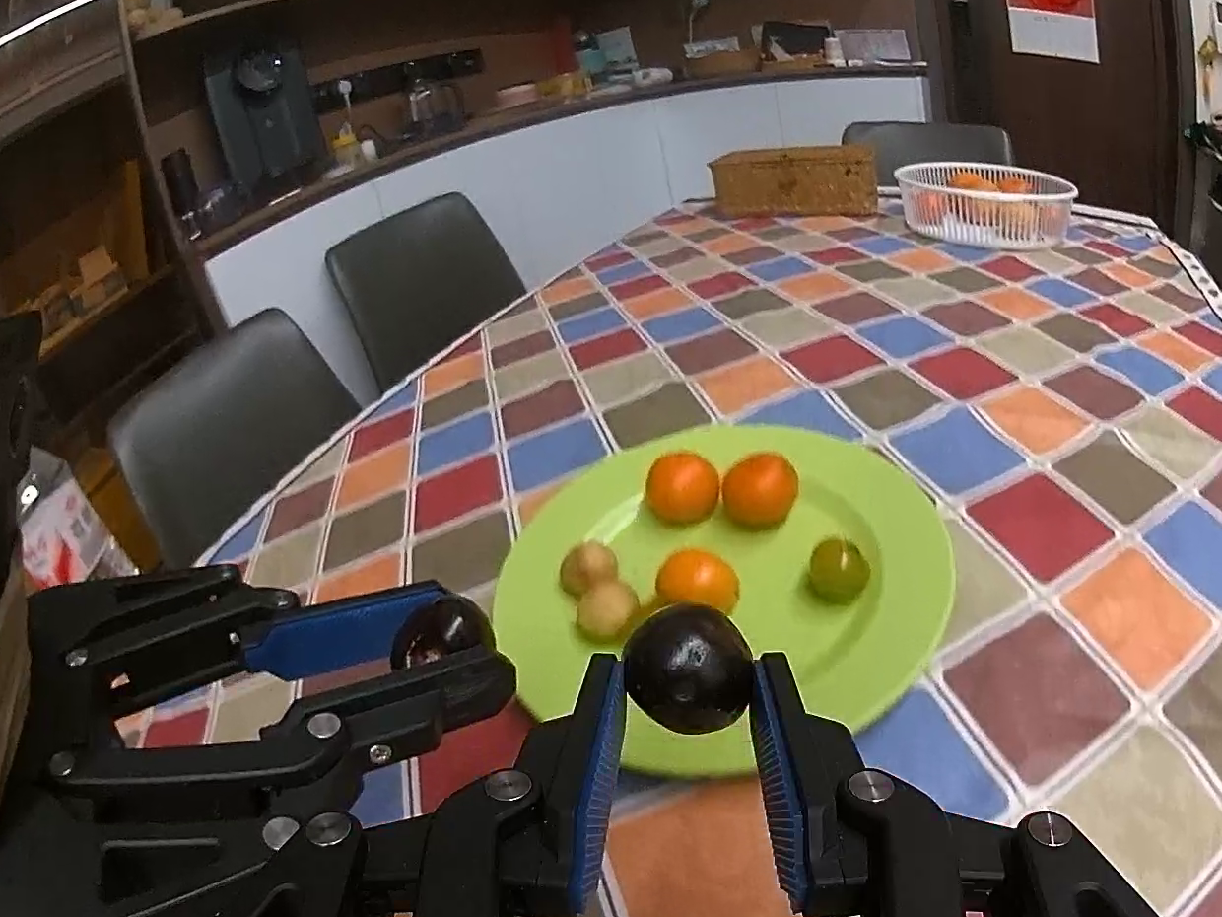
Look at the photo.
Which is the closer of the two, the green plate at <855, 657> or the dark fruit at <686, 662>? dark fruit
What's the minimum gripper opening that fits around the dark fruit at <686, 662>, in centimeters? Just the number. 2.7
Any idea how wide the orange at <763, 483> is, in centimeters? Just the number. 3.9
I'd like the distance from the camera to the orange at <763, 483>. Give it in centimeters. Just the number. 30.2
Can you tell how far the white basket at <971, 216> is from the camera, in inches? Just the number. 26.0
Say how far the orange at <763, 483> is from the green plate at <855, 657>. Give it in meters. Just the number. 0.103
